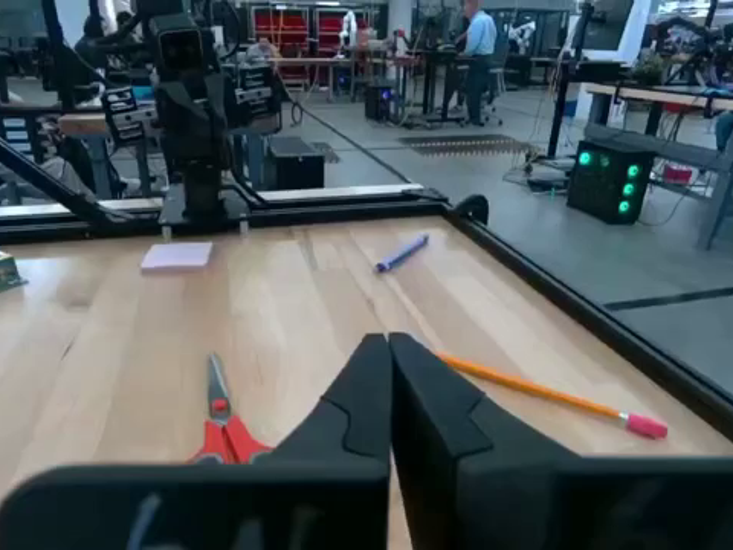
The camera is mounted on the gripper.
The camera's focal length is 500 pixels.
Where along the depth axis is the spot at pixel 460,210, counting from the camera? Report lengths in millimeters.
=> Estimated at 792mm.
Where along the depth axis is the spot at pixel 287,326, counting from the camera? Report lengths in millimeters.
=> Estimated at 488mm.
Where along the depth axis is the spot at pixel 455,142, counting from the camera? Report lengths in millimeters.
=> Estimated at 4741mm.
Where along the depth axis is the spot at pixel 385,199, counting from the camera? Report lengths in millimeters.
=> Estimated at 840mm.
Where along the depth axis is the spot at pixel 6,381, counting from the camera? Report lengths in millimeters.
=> Estimated at 389mm.
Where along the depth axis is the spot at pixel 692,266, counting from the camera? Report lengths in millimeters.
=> Estimated at 2779mm.
